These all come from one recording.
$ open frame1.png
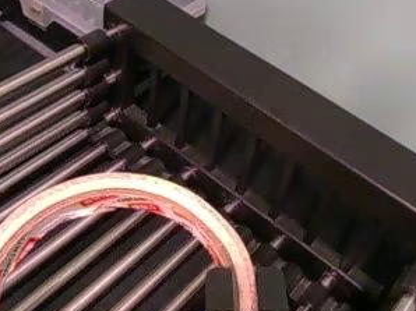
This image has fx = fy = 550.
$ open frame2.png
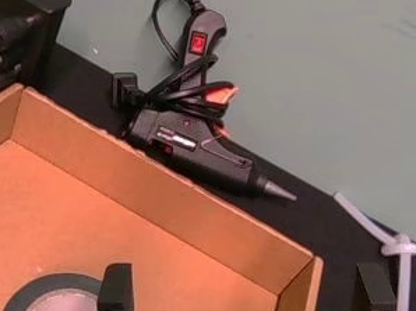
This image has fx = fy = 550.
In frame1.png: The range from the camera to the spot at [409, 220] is 22.7 cm.
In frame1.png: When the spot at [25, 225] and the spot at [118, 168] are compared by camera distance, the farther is the spot at [118, 168].
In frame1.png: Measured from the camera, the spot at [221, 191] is 30.8 cm away.
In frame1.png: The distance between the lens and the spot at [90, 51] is 28.7 cm.
